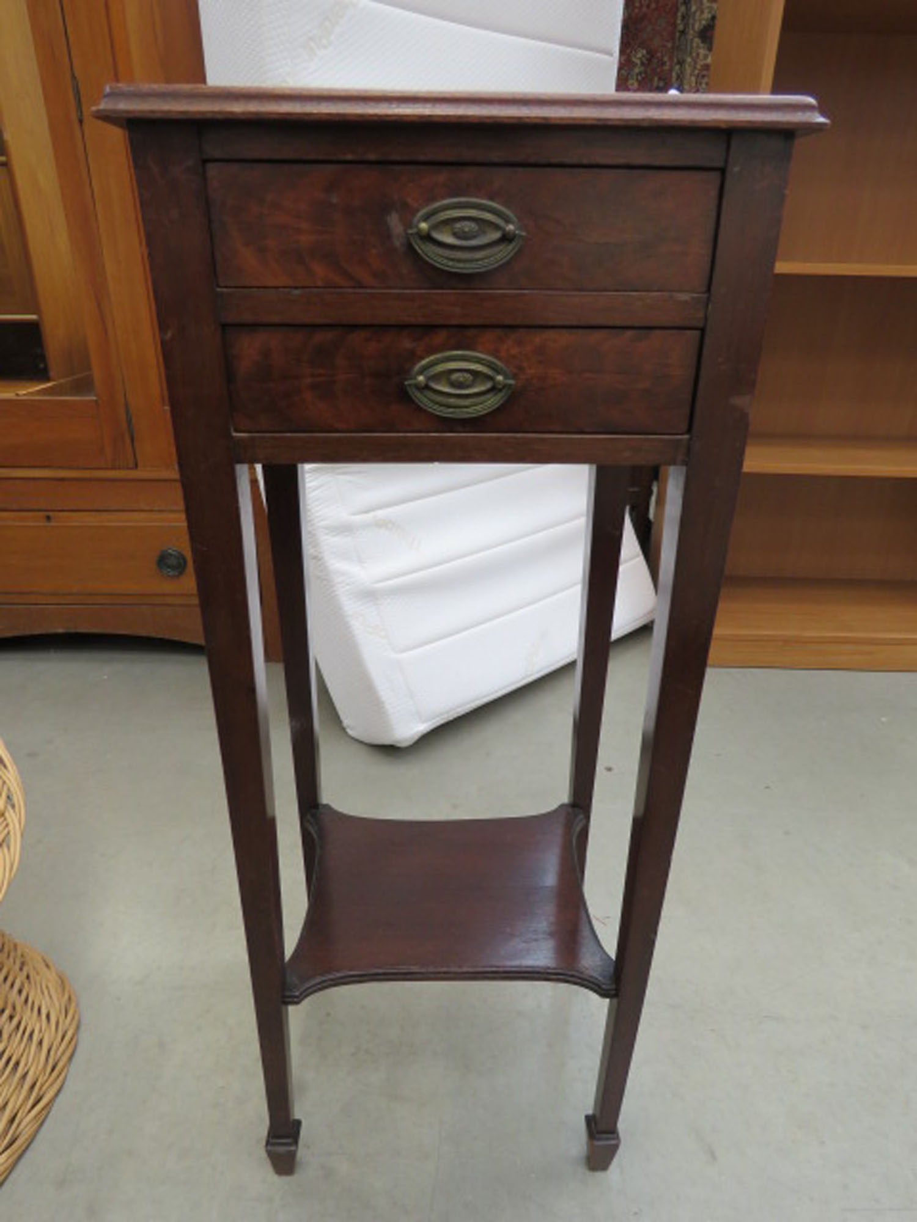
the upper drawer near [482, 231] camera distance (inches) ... 26.4
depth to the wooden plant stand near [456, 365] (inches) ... 27.5
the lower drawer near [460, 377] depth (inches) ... 27.7
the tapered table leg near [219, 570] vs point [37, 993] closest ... tapered table leg near [219, 570]
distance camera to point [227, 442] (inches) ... 28.1
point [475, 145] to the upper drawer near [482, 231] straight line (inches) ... 1.8
